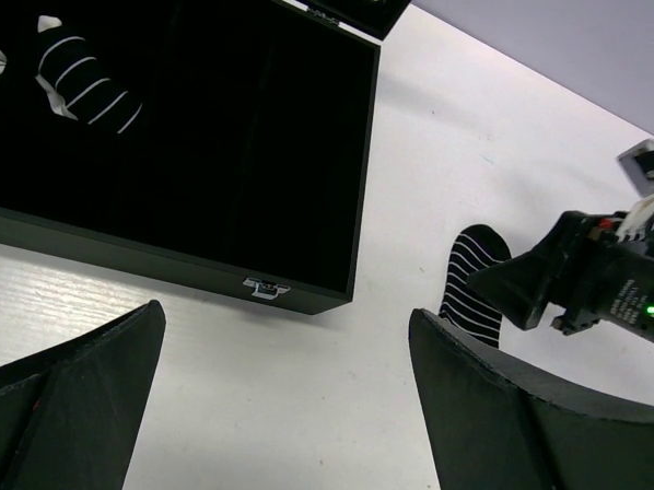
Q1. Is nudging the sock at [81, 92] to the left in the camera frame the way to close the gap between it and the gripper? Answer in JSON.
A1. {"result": "no"}

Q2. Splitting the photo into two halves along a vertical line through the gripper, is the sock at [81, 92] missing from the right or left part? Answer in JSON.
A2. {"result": "right"}

